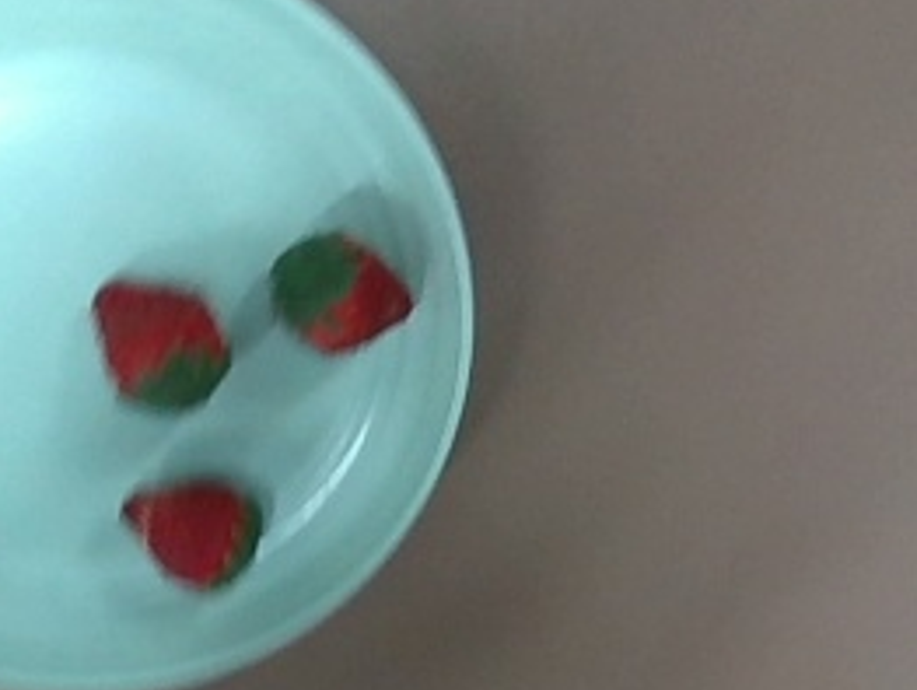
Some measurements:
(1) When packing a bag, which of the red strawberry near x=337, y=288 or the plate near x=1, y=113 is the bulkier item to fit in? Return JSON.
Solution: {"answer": "the plate"}
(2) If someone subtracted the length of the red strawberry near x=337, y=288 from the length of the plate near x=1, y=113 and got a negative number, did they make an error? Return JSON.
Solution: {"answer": "yes"}
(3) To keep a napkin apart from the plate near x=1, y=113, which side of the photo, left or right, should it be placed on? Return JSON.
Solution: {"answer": "right"}
